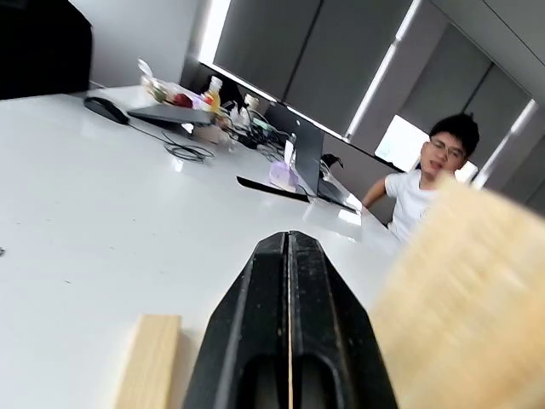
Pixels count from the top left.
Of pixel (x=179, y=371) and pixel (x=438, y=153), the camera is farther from pixel (x=438, y=153).
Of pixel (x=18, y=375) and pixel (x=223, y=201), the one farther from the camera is pixel (x=223, y=201).
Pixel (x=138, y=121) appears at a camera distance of 0.763m.
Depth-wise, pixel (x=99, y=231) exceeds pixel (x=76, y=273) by 0.062m.
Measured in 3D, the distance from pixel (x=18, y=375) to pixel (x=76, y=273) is 0.103m.
